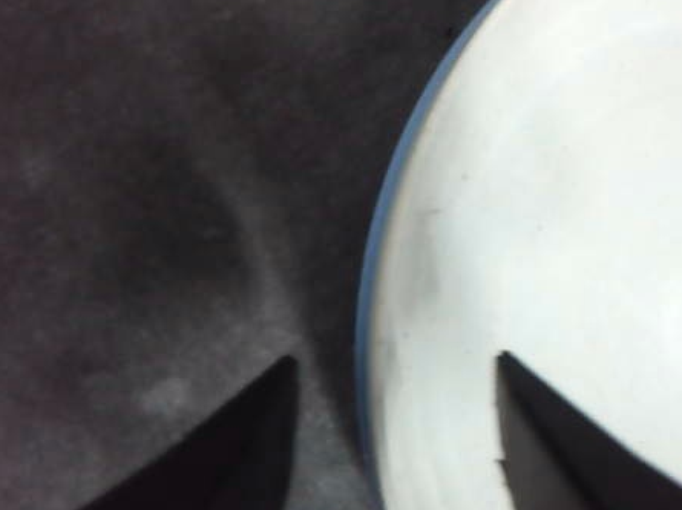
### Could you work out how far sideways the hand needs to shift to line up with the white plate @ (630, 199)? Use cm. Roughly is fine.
Right: 6 centimeters

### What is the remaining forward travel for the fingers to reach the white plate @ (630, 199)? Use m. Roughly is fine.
0.06 meters

